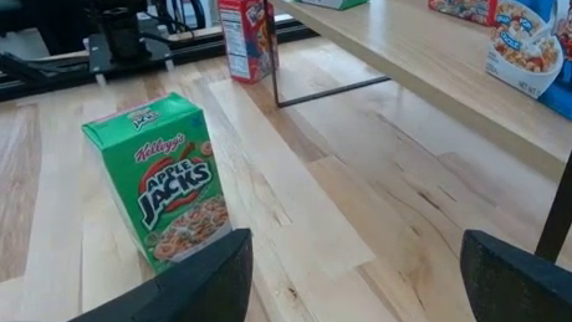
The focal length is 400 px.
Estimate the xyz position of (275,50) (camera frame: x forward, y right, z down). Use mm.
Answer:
(541, -13, -146)

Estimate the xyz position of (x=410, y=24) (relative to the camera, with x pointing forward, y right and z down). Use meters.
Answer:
(0.327, 0.103, -0.112)

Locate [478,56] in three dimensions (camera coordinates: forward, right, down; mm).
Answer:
(260, 128, -70)

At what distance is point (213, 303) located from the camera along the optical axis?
0.077 metres

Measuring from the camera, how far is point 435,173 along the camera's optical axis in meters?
0.400

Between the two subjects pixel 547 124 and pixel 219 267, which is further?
pixel 547 124

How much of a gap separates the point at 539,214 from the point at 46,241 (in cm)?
44.3

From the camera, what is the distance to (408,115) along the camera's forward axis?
50.3cm

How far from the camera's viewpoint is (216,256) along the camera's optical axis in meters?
0.087

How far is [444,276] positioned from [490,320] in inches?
9.06

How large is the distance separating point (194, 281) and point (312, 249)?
0.267 metres

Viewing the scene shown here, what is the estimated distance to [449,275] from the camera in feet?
0.965

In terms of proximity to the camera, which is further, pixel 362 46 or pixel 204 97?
pixel 204 97

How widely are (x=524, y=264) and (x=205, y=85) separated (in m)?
0.599

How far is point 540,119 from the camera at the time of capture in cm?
18.9

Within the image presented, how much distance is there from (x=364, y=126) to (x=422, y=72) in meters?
0.242

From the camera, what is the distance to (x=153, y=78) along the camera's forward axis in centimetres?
67.1

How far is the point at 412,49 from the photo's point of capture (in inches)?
11.06

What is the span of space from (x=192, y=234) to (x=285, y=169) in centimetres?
13.6

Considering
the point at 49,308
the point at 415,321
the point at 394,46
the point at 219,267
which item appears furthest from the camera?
the point at 49,308

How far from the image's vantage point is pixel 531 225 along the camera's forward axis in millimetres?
327

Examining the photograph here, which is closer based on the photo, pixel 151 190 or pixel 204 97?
pixel 151 190

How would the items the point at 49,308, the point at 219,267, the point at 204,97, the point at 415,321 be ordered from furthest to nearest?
the point at 204,97 → the point at 49,308 → the point at 415,321 → the point at 219,267
